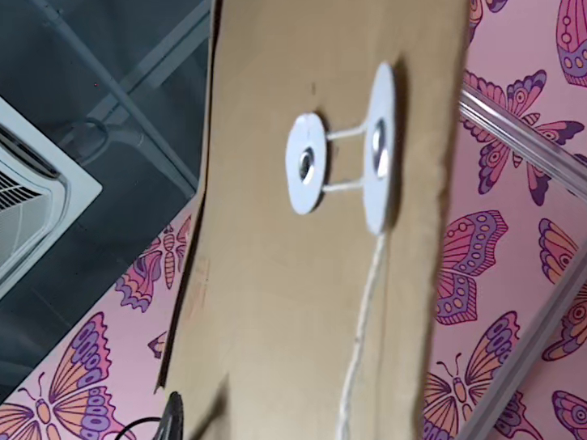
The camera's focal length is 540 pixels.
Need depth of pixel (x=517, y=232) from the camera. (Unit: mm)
797 millimeters

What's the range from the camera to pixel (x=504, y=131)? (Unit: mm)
833 millimeters

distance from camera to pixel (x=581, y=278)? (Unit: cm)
73 centimeters

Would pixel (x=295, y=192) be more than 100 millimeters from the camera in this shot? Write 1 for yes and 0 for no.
1

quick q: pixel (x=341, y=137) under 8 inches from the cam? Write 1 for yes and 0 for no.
1

